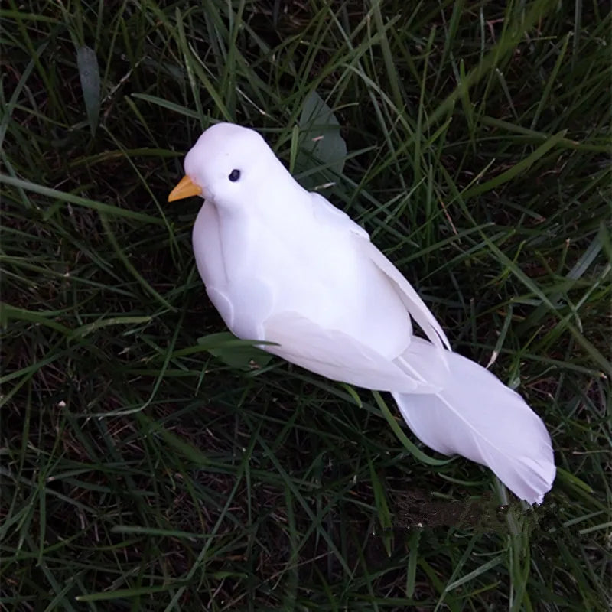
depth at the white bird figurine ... 0.376 meters.
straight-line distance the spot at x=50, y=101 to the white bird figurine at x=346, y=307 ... 0.165 meters.
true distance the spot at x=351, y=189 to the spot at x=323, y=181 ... 0.014 meters.
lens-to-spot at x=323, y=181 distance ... 0.436 meters.
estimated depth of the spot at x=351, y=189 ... 0.443 meters.
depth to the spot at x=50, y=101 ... 0.444 meters.
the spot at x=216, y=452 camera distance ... 0.451 meters.
